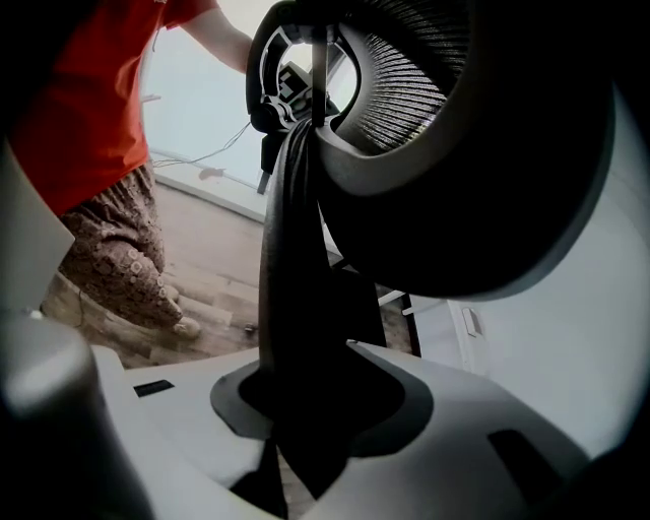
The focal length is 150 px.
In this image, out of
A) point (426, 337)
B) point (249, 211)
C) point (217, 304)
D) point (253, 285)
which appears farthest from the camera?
point (426, 337)

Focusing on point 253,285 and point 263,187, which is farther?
point 263,187

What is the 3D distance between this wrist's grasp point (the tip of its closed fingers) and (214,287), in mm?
1002

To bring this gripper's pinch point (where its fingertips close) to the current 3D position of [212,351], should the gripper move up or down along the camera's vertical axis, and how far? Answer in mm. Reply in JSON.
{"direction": "down", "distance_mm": 441}

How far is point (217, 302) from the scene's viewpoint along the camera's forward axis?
800 millimetres

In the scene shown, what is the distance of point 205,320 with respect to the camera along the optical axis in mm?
707

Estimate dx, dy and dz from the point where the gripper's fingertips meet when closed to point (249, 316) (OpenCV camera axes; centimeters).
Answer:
(-46.0, 29.4, 75.2)

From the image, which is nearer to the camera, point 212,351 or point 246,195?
point 212,351

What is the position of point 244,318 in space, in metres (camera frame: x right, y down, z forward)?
(-0.491, 0.354, 0.835)

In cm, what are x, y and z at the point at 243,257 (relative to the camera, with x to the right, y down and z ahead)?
(-60.2, -1.9, 104.9)

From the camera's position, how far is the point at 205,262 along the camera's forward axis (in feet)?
2.87

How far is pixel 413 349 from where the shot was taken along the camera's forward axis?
1486mm

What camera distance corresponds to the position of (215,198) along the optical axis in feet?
3.65

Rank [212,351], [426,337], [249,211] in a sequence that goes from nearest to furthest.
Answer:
[212,351], [249,211], [426,337]

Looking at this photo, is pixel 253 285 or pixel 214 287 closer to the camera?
pixel 214 287

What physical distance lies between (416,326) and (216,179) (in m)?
2.64

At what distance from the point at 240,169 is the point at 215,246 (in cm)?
76.7

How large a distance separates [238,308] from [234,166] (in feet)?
4.09

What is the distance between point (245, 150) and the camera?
3.476 feet

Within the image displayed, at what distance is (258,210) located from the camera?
124.1cm

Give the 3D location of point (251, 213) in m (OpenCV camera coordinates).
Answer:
(-0.642, -0.403, 1.229)

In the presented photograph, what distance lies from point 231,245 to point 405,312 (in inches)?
77.69

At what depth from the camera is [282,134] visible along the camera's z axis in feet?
0.71

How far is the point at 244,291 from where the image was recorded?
92.2cm

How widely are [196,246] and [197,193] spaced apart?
567mm

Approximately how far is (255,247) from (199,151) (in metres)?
1.17

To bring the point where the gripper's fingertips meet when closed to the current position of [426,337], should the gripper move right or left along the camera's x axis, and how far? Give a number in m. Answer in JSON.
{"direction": "right", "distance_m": 1.137}
